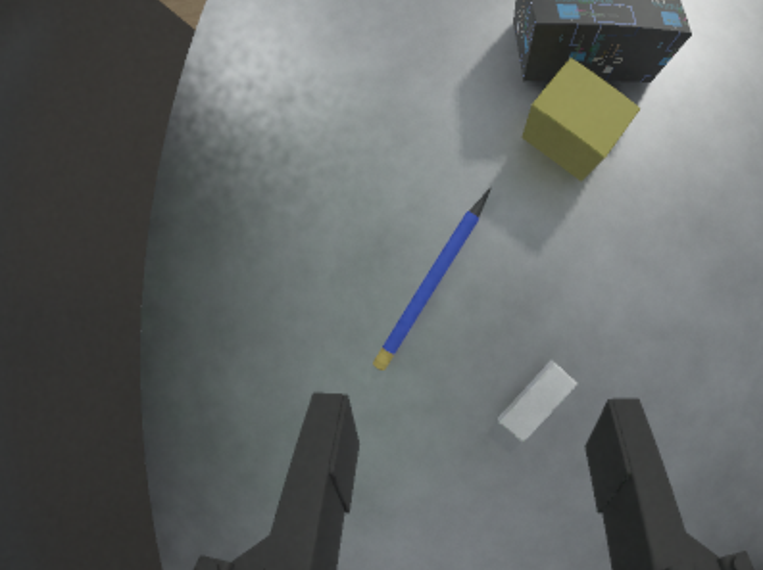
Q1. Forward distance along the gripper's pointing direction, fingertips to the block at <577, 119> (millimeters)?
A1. 175

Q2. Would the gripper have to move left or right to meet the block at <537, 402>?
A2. right

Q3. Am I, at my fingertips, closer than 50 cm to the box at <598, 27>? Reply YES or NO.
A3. YES.

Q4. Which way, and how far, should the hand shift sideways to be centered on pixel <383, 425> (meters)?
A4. left by 0.054

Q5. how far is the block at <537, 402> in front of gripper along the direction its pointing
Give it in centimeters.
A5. 10.8

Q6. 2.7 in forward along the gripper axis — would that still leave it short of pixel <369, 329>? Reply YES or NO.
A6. YES.

